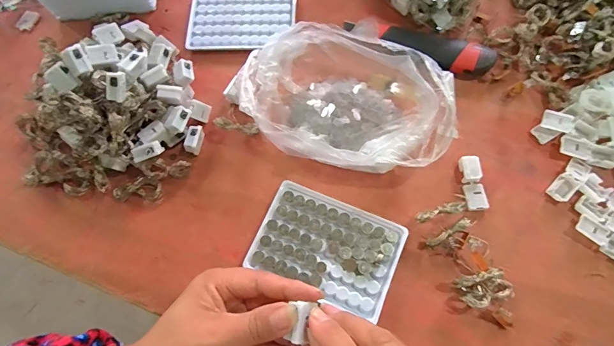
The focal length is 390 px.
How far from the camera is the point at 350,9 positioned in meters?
0.473

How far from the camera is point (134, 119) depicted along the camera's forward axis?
0.394m

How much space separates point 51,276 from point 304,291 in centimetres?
88.9

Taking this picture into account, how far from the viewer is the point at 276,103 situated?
404 millimetres

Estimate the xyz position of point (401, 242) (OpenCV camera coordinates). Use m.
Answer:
(0.088, 0.064, 0.360)

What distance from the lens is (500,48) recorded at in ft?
1.464

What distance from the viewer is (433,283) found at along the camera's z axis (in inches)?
14.19

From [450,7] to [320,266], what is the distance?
1.078 ft

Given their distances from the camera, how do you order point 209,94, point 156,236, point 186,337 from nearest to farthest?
point 186,337 < point 156,236 < point 209,94

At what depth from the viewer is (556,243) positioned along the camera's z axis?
1.202 ft

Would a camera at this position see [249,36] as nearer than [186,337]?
No

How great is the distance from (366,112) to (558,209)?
21.3 cm

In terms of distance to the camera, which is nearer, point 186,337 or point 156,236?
point 186,337

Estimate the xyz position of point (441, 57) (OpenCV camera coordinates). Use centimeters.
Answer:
(15.4, -13.1, 44.2)

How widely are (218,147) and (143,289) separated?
15.9 centimetres

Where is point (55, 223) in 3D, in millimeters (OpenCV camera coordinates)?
(-257, 52, 397)

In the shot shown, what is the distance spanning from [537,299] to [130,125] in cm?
42.2

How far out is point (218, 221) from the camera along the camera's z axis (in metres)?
0.388

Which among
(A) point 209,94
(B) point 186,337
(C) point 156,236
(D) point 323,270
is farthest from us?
(A) point 209,94

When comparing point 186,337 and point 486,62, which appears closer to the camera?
point 186,337

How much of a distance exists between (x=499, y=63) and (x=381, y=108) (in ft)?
0.475

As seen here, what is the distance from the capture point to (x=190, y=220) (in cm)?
38.7

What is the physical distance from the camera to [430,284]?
0.360 metres
